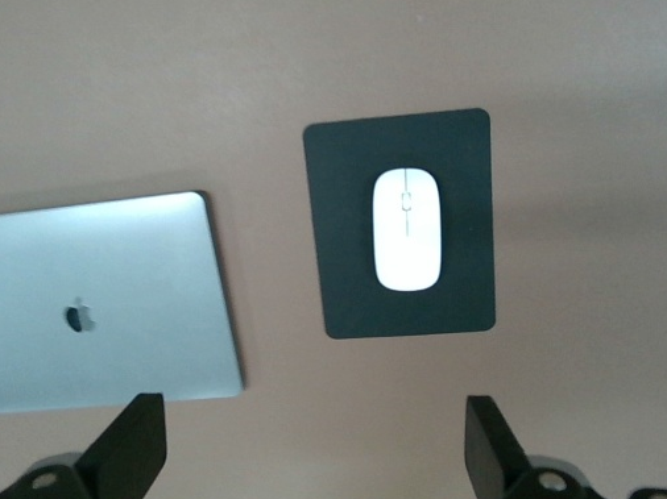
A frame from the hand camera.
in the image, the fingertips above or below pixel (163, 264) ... below
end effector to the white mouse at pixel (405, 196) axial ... 11.1 inches
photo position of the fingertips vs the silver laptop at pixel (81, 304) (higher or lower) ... lower
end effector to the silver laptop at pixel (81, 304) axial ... 13.2 inches
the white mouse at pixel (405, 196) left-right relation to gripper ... right
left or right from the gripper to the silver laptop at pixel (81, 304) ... left
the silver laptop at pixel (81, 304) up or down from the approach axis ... down
